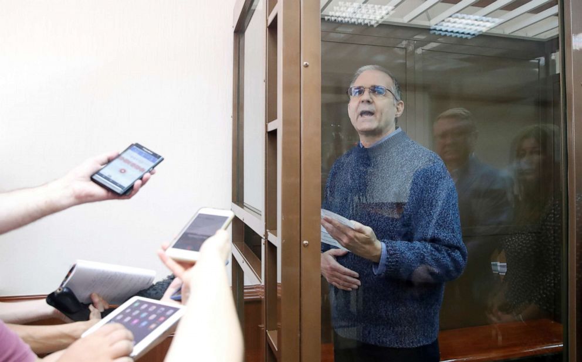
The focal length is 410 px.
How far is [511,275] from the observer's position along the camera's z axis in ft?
3.35

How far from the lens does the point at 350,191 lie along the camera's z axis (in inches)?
36.4

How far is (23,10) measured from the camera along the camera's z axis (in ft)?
4.90

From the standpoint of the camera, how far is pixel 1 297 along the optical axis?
149 centimetres

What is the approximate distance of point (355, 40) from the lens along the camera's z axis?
918mm

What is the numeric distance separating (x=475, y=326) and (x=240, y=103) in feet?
3.74

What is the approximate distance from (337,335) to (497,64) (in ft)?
2.48

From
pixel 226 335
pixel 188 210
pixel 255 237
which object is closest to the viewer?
pixel 226 335

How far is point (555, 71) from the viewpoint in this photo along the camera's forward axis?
1038 mm

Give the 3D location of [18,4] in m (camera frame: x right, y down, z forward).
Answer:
(-1.00, -0.65, 1.49)

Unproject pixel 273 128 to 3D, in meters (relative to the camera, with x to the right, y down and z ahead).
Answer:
(-0.04, -0.13, 1.01)

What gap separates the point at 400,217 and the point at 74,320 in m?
0.82

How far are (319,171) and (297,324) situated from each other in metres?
0.35

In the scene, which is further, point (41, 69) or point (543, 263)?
point (41, 69)

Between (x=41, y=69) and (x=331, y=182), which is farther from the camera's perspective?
(x=41, y=69)

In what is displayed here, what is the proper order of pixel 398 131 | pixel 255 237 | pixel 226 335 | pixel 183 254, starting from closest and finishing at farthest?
pixel 226 335
pixel 183 254
pixel 398 131
pixel 255 237

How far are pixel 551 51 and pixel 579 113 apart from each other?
0.57ft

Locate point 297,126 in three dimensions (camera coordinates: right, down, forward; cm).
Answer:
(2, -12, 91)

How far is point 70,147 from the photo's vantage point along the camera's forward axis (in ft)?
5.05

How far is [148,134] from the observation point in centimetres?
162

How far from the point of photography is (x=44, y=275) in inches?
60.1

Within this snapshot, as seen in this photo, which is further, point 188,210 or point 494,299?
point 188,210

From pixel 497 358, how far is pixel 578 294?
10.2 inches
